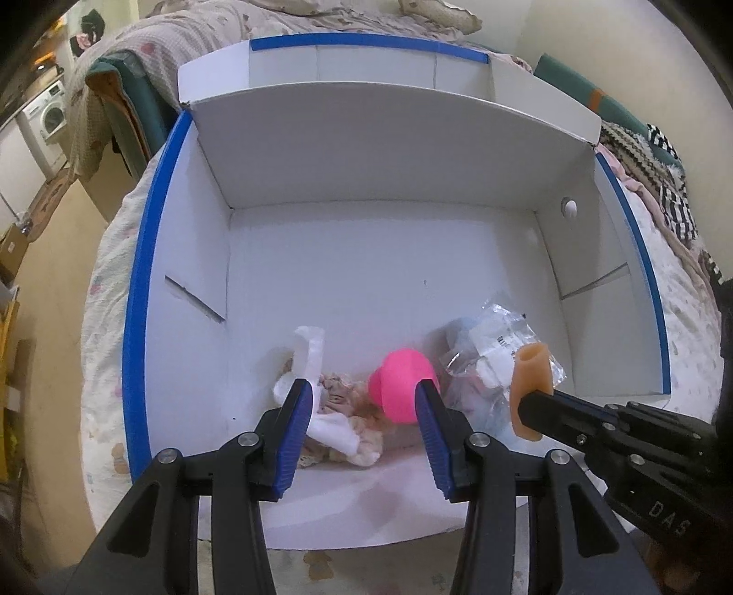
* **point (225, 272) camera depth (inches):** 8.3
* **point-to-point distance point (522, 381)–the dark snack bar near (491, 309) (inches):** not in this picture
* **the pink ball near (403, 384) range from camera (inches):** 6.2
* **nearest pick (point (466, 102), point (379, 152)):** point (466, 102)
